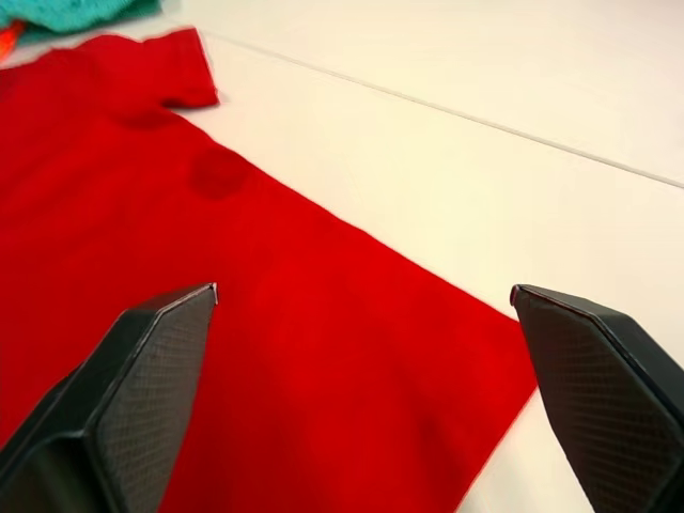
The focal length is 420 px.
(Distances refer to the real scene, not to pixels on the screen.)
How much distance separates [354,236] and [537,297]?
12.2 cm

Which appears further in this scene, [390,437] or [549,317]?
[390,437]

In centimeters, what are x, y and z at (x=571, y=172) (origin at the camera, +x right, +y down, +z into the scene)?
(12.7, -4.5, 23.3)

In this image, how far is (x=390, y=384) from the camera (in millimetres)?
156

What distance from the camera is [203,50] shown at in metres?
0.350

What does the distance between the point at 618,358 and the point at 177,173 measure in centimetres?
24.2

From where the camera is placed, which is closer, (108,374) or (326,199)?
(108,374)

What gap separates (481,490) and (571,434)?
2.81 inches

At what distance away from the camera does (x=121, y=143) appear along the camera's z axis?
269mm

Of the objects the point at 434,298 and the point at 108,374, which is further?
the point at 434,298

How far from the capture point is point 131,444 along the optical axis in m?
0.061

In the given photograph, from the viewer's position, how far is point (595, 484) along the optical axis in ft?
0.229

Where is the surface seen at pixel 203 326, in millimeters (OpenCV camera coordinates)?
(-31, 16, 94)

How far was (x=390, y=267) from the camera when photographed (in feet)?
0.637

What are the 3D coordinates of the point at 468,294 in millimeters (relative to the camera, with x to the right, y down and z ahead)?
(54, 18, 182)

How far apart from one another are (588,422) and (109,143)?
29.5cm

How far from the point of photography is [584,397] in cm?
7.3

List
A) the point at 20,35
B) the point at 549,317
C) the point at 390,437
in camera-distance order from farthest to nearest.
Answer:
the point at 20,35
the point at 390,437
the point at 549,317

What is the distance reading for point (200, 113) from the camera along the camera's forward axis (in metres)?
0.294

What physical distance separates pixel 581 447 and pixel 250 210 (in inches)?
7.40

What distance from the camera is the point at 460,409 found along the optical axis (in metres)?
0.149

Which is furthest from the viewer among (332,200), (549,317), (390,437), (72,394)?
(332,200)

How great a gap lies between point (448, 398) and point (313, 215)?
0.370 feet
